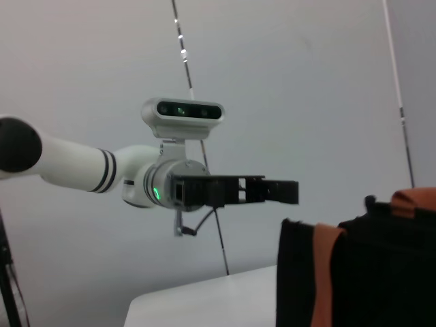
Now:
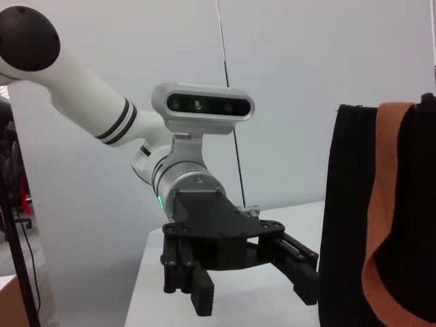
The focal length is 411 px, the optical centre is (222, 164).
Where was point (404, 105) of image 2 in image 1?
[335, 232]
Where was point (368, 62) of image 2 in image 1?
[337, 122]
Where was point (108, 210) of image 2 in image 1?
[90, 277]
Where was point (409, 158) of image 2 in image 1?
[341, 284]
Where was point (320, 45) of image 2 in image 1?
[290, 108]
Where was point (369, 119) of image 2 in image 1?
[308, 236]
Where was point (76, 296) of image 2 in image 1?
out of view
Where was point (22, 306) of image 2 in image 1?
out of view
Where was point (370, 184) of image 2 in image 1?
[311, 302]
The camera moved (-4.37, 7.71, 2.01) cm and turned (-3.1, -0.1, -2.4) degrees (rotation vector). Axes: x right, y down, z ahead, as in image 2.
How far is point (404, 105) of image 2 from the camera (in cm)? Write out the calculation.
In image 1: (335, 232)
Lens distortion: small
Corrected for the turn = (335, 232) rotated by (3.1, 0.1, 2.4) degrees = (332, 214)
Disparity in y = 214 - 105 = 109 px
Pixels from centre = 214 - 164 = 50 px
Depth = (focal length * move down - pixels from centre * move ahead) / disparity = (411 * 7.71 - 50 * 2.01) / 109 = (3168.81 - 100.5) / 109 = 3068.31 / 109 = 28.1 cm
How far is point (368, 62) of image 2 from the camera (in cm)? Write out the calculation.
In image 1: (337, 122)
Lens distortion: small
Corrected for the turn = (337, 122) rotated by (3.1, 0.1, 2.4) degrees = (341, 104)
Disparity in y = 104 - 62 = 42 px
Pixels from centre = 104 - 164 = -60 px
Depth = (focal length * move down - pixels from centre * move ahead) / disparity = (411 * 7.71 - (-60) * 2.01) / 42 = (3168.81 - (-120.6)) / 42 = 3289.41 / 42 = 78.3 cm
